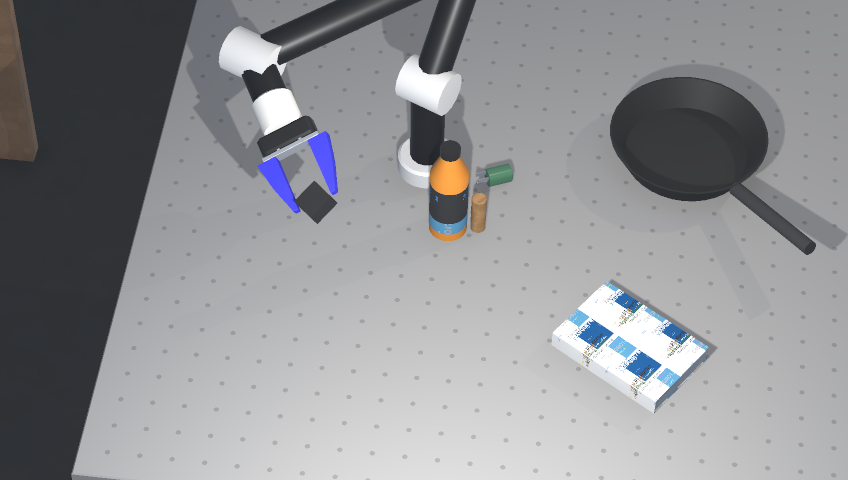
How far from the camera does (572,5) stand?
3.657 m

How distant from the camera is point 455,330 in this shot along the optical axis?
322.9 centimetres

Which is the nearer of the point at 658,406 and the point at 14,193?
the point at 658,406

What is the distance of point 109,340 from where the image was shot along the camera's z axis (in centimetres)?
321.0

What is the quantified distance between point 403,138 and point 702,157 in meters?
0.457

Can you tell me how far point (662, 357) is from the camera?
3167mm

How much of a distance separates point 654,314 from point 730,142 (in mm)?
383

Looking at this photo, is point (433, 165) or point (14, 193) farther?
point (14, 193)

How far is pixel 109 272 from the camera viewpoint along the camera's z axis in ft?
14.561

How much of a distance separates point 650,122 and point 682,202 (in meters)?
0.164

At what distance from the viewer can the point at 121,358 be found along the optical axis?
125.57 inches

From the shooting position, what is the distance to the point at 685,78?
3493 millimetres

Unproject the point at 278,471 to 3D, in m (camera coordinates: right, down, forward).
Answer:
(-0.198, 0.315, 3.071)

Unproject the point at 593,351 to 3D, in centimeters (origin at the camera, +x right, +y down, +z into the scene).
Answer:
(23.8, 15.7, 317.2)

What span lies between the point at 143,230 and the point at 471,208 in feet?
1.595

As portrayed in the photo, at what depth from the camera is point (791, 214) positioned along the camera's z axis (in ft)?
11.082

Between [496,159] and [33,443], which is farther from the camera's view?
[33,443]
